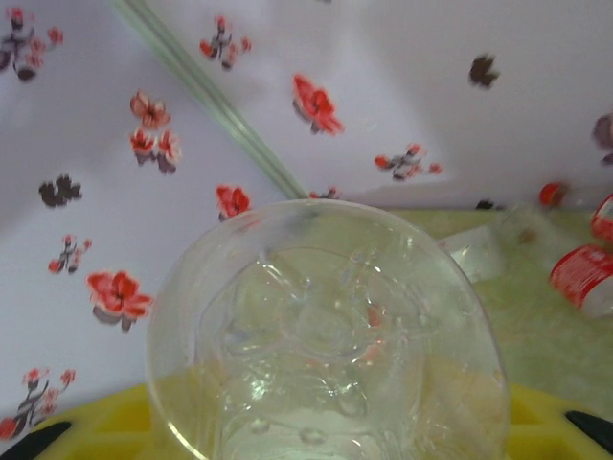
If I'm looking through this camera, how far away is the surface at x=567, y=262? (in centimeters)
Roughly 39.5 cm from the viewpoint.
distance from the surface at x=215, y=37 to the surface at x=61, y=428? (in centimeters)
Somewhere around 64.6 cm.
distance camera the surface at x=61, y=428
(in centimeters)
Its depth is about 6.1 cm.
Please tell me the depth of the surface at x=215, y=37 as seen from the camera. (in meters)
The surface at x=215, y=37 sits about 0.598 m away.
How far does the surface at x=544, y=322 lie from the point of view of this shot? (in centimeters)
Depth: 42.7 cm.
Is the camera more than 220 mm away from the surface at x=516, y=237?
yes
